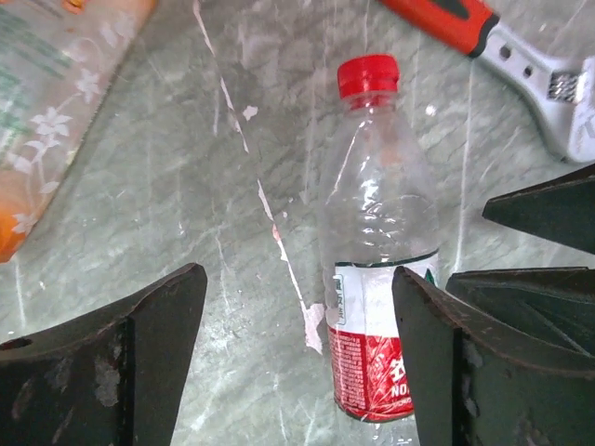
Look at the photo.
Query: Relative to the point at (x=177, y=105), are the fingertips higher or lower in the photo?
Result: The fingertips are lower in the photo.
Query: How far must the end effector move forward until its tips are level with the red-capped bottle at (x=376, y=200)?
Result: Looks like 5.7 cm.
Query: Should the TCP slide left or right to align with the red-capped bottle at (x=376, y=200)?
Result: Right, I think.
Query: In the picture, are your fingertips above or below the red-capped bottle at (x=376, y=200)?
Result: The fingertips appear below the red-capped bottle at (x=376, y=200) in the picture.
